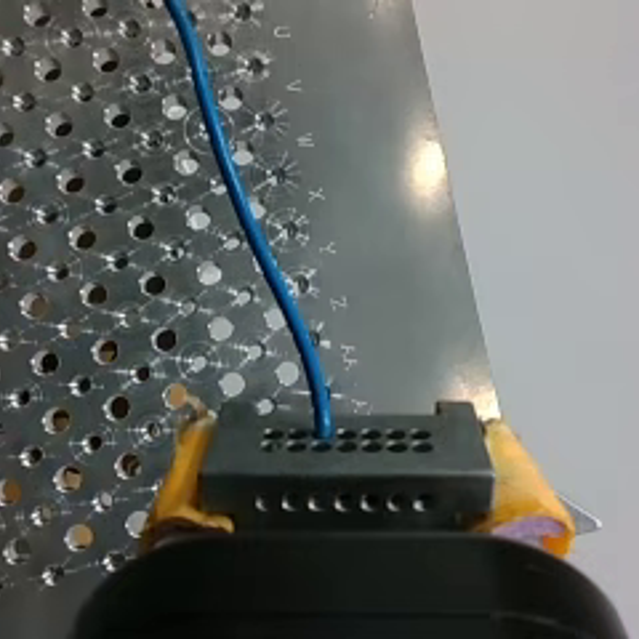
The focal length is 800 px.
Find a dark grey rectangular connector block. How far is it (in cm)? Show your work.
Pixel: (403, 475)
Opposite edges: (203, 465), (488, 465)
Apparent size = 488 - 203 = 285 px
Real size ≈ 4.0 cm
Distance = focal length × real size / apparent size = 800 × 4.0 / 285 = 11.2 cm
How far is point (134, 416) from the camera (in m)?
0.275
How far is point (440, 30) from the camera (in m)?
0.300
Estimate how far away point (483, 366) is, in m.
0.290
